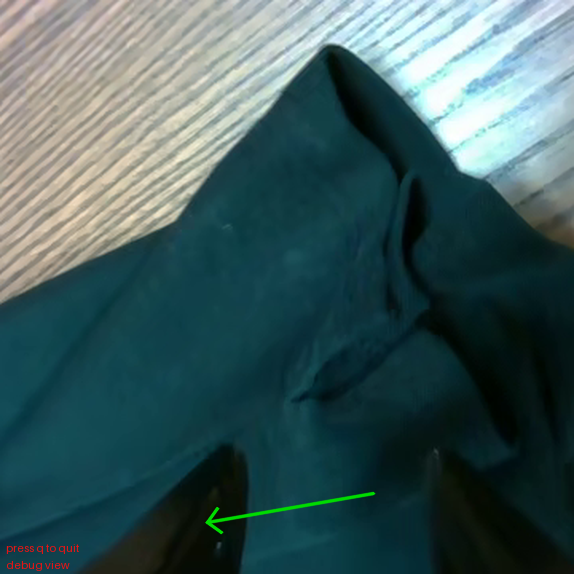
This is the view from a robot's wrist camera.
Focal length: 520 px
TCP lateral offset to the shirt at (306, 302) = Left: 0.3 inches
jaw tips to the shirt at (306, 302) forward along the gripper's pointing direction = 2.8 inches
